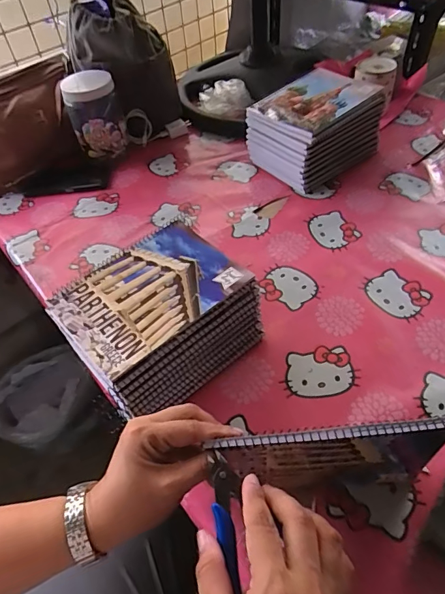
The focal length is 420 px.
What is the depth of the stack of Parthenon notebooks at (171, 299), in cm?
52.5
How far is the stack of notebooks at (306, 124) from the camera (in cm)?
78.4
